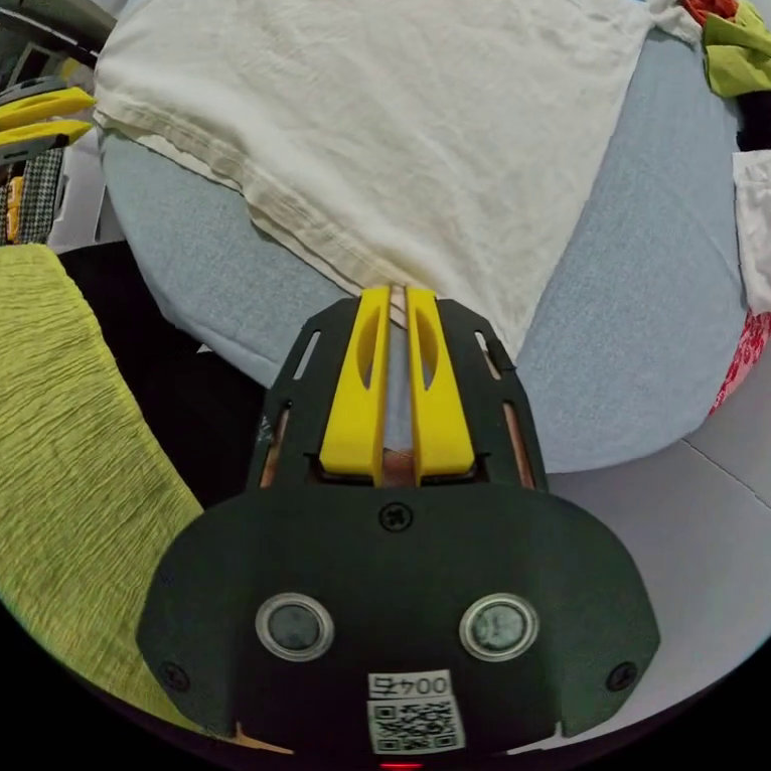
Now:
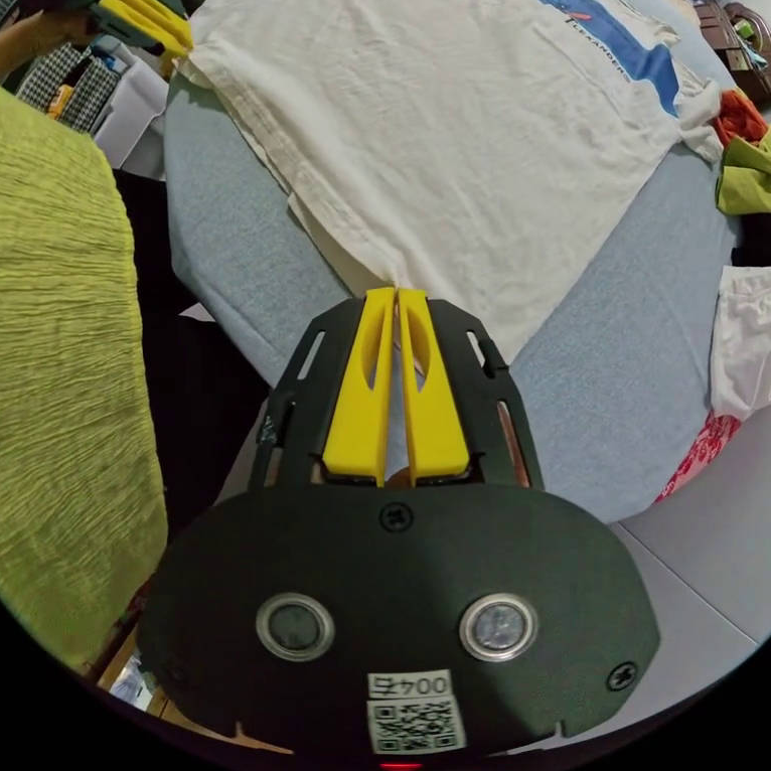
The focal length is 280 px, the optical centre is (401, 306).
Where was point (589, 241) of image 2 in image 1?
[587, 155]
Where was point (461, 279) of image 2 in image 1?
[455, 237]
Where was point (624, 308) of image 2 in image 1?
[642, 222]
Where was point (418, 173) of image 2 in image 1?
[372, 133]
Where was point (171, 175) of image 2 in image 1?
[127, 228]
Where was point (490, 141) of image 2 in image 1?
[444, 72]
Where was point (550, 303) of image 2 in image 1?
[560, 237]
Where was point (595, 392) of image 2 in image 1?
[629, 320]
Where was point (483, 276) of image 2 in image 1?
[478, 227]
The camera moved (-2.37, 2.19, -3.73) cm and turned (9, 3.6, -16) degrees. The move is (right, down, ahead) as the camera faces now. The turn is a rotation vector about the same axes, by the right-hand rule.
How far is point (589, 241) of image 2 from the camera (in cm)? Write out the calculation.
In image 1: (587, 155)
Lens distortion: too large to triangulate
Estimated depth ≈ 34.7 cm
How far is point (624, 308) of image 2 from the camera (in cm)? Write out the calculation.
In image 1: (642, 222)
Lens distortion: too large to triangulate
Estimated depth ≈ 35.4 cm
